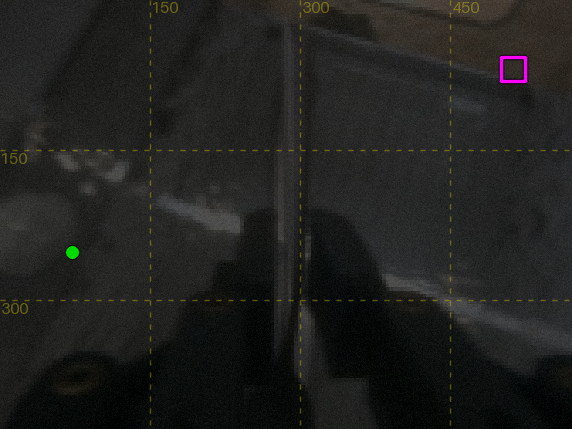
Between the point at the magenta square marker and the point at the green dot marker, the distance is two hundred forty-four millimetres.
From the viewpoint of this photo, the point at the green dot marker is one hundred eighty-five millimetres away.
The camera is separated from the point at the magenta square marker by two hundred ten millimetres.
